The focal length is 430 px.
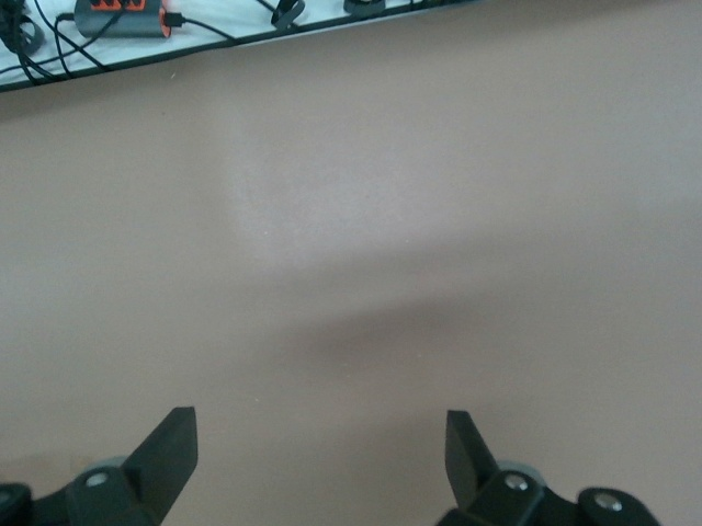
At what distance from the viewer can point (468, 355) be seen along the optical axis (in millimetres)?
510

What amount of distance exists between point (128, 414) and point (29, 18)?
1.554ft

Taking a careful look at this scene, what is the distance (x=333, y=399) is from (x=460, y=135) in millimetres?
348

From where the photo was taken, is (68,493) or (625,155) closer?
(68,493)

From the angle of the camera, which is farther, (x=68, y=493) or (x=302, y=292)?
(x=302, y=292)

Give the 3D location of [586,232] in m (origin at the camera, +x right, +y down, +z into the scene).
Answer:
(0.273, -0.037, 0.496)

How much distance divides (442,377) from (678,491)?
325 mm

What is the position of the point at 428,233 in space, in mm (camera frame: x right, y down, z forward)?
(87, -36, 499)

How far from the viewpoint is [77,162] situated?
0.50m

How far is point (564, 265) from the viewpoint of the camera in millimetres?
500

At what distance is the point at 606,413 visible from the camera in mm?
513

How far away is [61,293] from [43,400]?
13.8 cm

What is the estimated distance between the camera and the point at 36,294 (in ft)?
1.67

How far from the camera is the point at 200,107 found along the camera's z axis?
490mm

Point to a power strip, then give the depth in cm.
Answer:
(121, 19), 45.8 cm

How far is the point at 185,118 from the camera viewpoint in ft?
1.61

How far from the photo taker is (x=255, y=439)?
0.52 metres

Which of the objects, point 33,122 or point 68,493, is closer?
point 68,493
